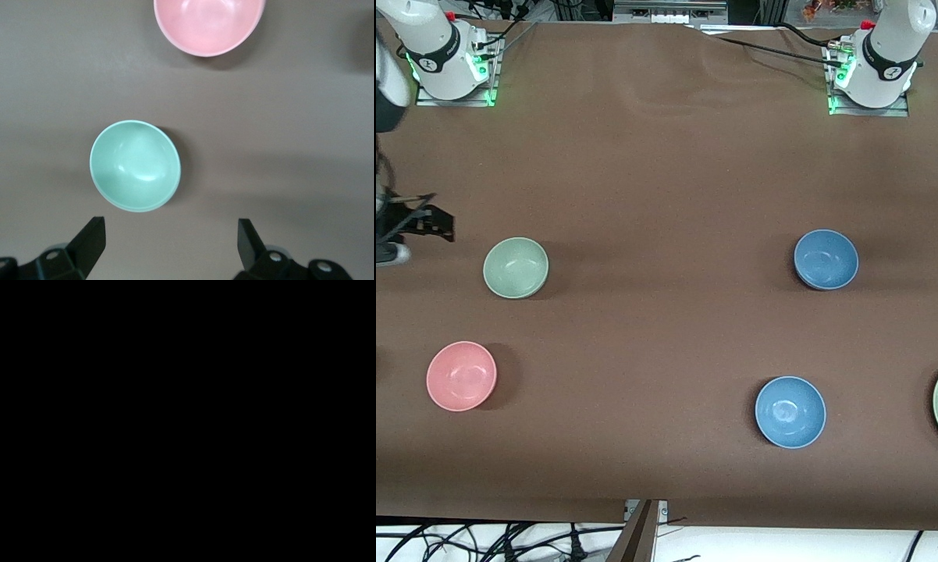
The green bowl at 135,165 is located 224 mm from the end effector's fingertips.
